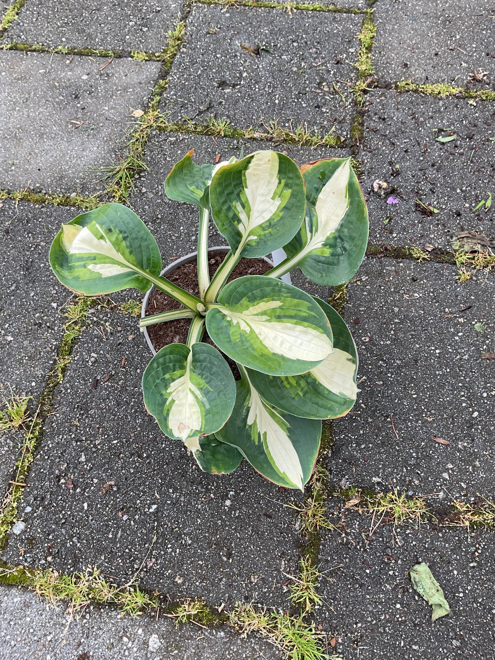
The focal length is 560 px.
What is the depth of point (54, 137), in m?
0.82
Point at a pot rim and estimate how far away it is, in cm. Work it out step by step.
Position in the image: (171, 269)
Endpoints: (140, 328), (227, 245)
Apparent size = √((227 - 140)² + (328 - 245)²) = 120 px
Real size ≈ 13.8 cm
Depth = focal length × real size / apparent size = 560 × 13.8 / 120 = 64.4 cm
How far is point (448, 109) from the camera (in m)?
0.82
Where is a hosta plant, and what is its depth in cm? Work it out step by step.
Position in the image: (242, 309)
Endpoints: (215, 167), (274, 481)
Apparent size = √((274 - 215)² + (481 - 167)²) = 319 px
Real size ≈ 29.8 cm
Depth = focal length × real size / apparent size = 560 × 29.8 / 319 = 52.3 cm
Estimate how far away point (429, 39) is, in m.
0.87
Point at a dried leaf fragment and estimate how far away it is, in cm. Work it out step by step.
Position in the image: (429, 590)
Endpoints: (415, 565), (444, 615)
Apparent size = √((444 - 415)² + (615 - 565)²) = 58 px
Real size ≈ 6.3 cm
Depth = focal length × real size / apparent size = 560 × 6.3 / 58 = 60.8 cm
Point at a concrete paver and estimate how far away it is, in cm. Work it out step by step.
Position in the image: (265, 72)
Endpoints: (170, 72), (350, 64)
Apparent size = √((350 - 170)² + (72 - 64)²) = 180 px
Real size ≈ 27.6 cm
Depth = focal length × real size / apparent size = 560 × 27.6 / 180 = 85.9 cm
